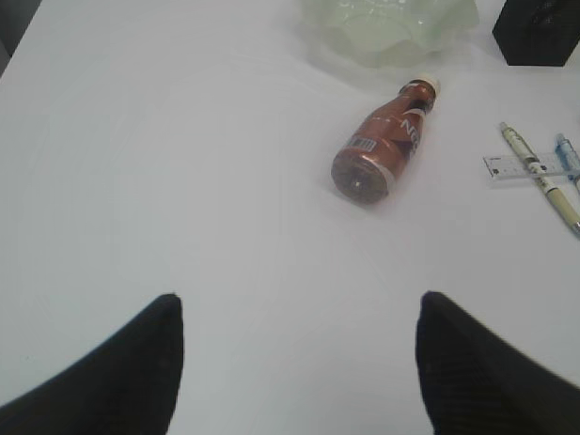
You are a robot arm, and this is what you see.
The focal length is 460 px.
The depth of the spot at pixel (x=414, y=274) is 384 mm.
Of the spot at pixel (x=503, y=85) and the coffee bottle at (x=384, y=150), the camera is farther from the spot at pixel (x=503, y=85).
The spot at pixel (x=529, y=253) sits 402 mm from the camera.
Between the spot at pixel (x=531, y=394) and the spot at pixel (x=524, y=287), the lens is nearest to the spot at pixel (x=531, y=394).
Looking at the spot at pixel (x=492, y=169) and the spot at pixel (x=108, y=275), the one further back is the spot at pixel (x=492, y=169).
As the crow flies, the spot at pixel (x=503, y=85) to the coffee bottle at (x=384, y=150) is 243 mm.
